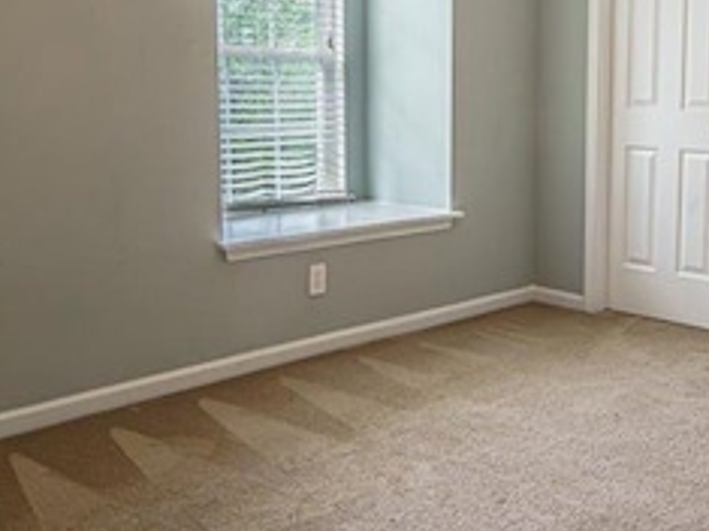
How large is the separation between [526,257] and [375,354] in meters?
1.19

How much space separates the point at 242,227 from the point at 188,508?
154cm

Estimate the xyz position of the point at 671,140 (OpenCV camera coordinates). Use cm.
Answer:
(154, -60, 391)

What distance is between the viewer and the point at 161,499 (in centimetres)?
262

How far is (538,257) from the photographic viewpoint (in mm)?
4583

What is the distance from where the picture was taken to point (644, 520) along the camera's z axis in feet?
7.39

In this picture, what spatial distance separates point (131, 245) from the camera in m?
3.27

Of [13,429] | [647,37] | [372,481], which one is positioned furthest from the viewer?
[647,37]

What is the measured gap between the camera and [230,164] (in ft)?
13.4

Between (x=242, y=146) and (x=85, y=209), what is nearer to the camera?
(x=85, y=209)

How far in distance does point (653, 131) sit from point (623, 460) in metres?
1.96

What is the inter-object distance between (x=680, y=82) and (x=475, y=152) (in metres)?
1.07

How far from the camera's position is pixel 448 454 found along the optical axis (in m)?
2.76

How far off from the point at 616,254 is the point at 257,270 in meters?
1.84

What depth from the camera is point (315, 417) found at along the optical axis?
3133 mm

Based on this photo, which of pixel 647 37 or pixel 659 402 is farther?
pixel 647 37

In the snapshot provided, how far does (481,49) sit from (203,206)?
5.25 ft

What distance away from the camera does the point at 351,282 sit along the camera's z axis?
12.7 ft

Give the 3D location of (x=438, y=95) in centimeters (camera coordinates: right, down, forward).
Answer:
(42, -83, 412)

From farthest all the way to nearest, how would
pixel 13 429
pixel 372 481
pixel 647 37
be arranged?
pixel 647 37 > pixel 13 429 > pixel 372 481

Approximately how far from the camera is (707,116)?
3732 mm

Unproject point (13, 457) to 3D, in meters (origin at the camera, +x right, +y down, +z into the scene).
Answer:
(-0.97, 0.55, 2.98)

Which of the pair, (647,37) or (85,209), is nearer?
(85,209)
